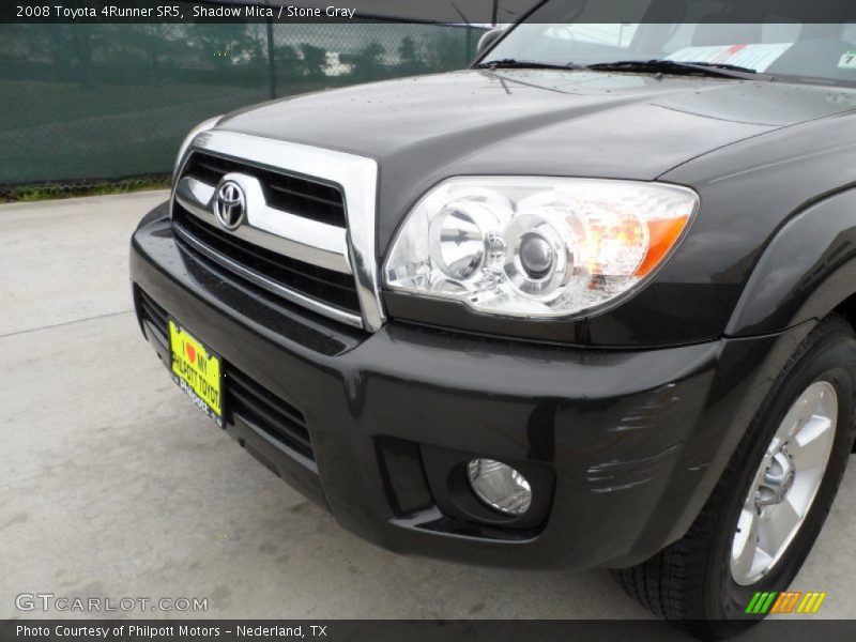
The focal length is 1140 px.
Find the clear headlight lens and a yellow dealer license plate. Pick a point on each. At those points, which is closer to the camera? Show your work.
Clear headlight lens: at (537, 241), depth ~ 174.5 cm
Yellow dealer license plate: at (196, 371), depth ~ 220.2 cm
Compare the depths: 174.5 < 220.2
Closer: clear headlight lens
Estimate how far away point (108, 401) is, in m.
2.972
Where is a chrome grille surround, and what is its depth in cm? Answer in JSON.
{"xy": [288, 224], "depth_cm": 197.4}
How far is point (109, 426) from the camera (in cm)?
283.5
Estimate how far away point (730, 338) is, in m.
1.699
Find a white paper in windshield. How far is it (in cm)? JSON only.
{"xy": [734, 55], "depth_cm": 244.7}
